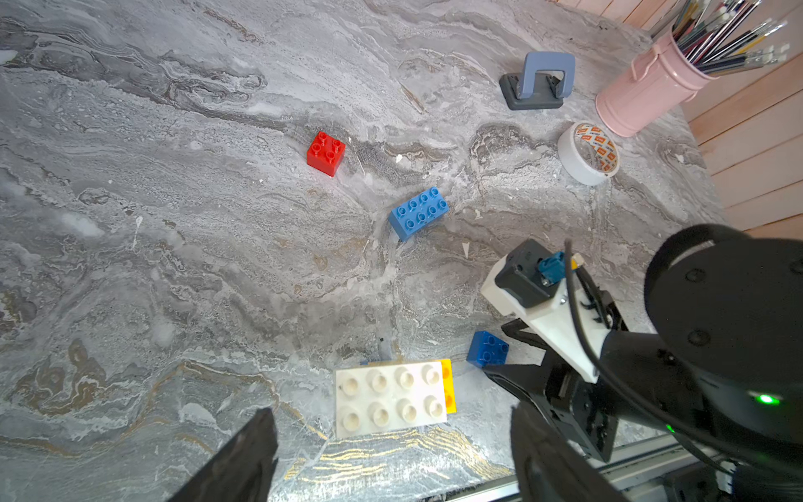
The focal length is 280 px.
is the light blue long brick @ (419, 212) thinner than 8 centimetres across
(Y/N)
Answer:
Y
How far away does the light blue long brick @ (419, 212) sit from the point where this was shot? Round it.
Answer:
31 centimetres
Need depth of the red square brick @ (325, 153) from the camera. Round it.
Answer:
30 centimetres
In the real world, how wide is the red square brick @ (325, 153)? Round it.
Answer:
3 centimetres
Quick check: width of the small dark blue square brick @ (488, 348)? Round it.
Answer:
4 centimetres
